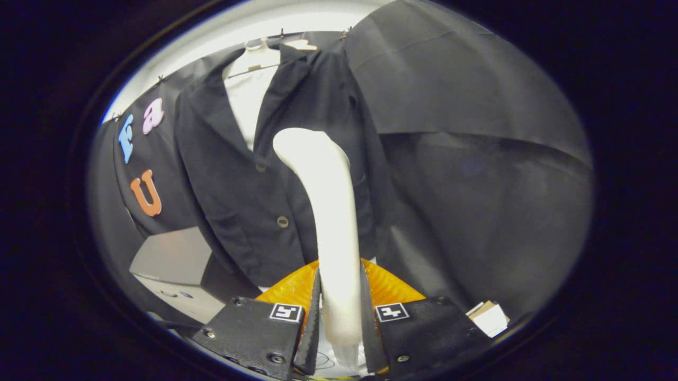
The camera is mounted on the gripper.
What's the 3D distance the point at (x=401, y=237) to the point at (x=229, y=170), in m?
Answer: 0.809m.
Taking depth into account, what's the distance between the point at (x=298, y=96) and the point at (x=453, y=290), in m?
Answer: 0.948m.
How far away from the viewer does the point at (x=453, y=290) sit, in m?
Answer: 0.517m.
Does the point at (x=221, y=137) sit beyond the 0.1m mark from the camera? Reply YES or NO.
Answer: YES.
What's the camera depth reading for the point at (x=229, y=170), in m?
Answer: 0.246m.
